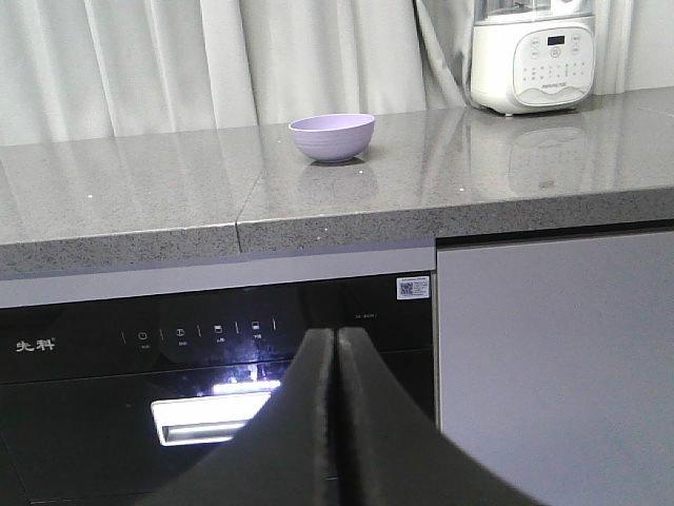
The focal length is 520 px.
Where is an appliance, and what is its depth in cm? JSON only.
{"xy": [532, 65], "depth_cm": 93.4}
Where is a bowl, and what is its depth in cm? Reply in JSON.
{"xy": [329, 137], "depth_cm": 75.0}
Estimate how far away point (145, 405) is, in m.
0.703
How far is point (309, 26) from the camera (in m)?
1.117
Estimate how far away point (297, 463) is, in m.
0.067
